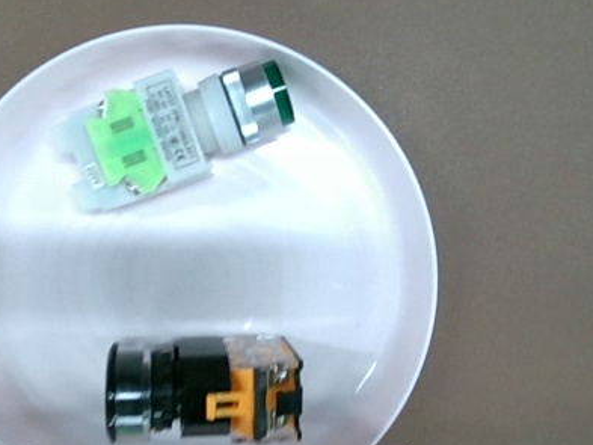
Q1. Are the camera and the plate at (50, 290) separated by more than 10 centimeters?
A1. yes

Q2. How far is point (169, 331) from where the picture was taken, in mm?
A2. The camera is 225 millimeters from point (169, 331).

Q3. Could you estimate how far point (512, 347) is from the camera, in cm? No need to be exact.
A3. Point (512, 347) sits about 24 centimeters away.

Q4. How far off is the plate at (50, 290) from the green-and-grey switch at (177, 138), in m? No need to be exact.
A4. Straight line: 0.08 meters.

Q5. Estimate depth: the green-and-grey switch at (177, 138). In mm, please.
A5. It's roughly 193 millimeters from the lens.

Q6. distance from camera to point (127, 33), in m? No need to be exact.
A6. It's about 0.20 meters away.

